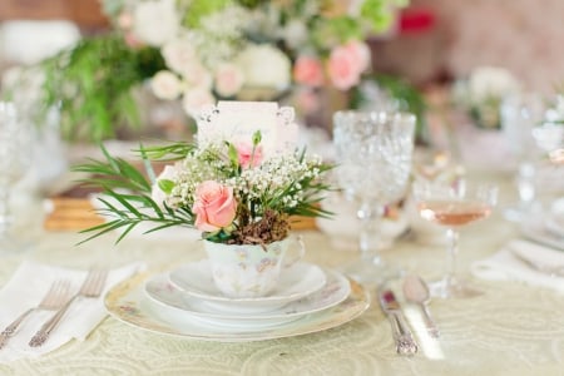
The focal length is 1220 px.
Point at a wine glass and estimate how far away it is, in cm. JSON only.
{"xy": [372, 176], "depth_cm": 138.3}
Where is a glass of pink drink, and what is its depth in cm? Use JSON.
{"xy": [453, 218], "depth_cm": 132.4}
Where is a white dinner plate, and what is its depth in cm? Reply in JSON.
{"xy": [184, 326], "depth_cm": 112.8}
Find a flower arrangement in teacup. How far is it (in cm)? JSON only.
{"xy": [221, 197], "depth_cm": 111.0}
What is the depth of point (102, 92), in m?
1.848
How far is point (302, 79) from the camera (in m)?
1.850
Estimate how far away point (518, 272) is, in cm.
135.4
